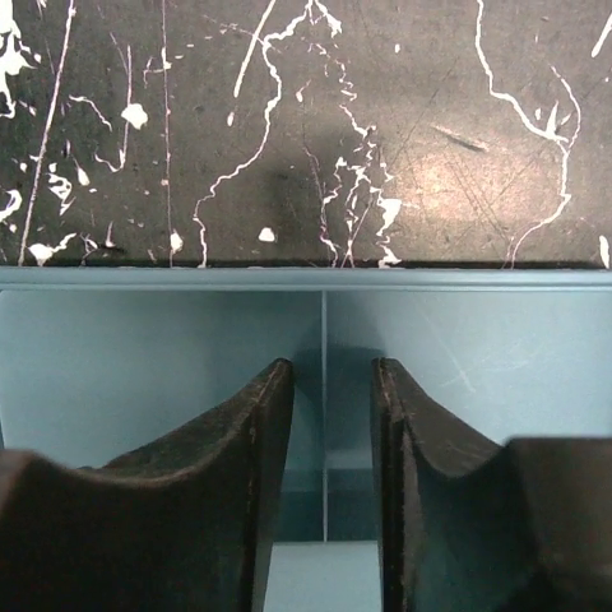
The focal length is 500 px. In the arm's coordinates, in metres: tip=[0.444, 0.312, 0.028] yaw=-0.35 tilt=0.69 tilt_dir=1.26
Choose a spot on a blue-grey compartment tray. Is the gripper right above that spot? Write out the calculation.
Blue-grey compartment tray: pixel (78, 366)
Spot straight below the gripper: (331, 361)
Offset right in the image ≈ -0.078 m
Offset up in the image ≈ -0.002 m
Image right, in the arm's axes = (cos(yaw), sin(yaw)) = (cos(-0.35), sin(-0.35)) = (0.939, -0.343)
Image up, in the arm's axes = (-sin(yaw), cos(yaw)) = (0.343, 0.939)
Move = offset right × image right + offset up × image up = -0.078 × (0.939, -0.343) + (-0.002) × (0.343, 0.939) = (-0.074, 0.025) m
New position = tip + move = (0.444, 0.312) + (-0.074, 0.025) = (0.370, 0.337) m
Distance to move = √((-0.074)² + 0.025²) = 0.078 m
Lined up (within 0.02 m)? 0.078 ≥ 0.02, so no
